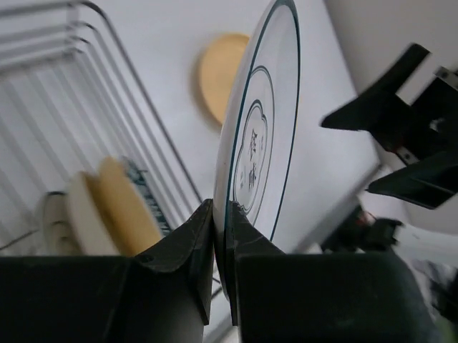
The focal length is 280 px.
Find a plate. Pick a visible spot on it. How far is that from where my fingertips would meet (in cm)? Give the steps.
Where the fingertips would meet: at (219, 206), depth ≈ 14.9 cm
Plate: at (220, 61), depth ≈ 53.1 cm
Forward = object depth - fingertip depth = 53.1 - 14.9 = 38.2 cm
Right of the fingertips ≈ -1.5 cm
Down from the fingertips ≈ -23.4 cm
Straight-line distance = sqrt(forward^2 + right^2 + down^2) = sqrt(38.2^2 + (-1.5)^2 + (-23.4)^2) = 44.8 cm
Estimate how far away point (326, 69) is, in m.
0.73
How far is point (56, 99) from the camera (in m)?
0.39
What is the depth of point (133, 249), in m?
0.27
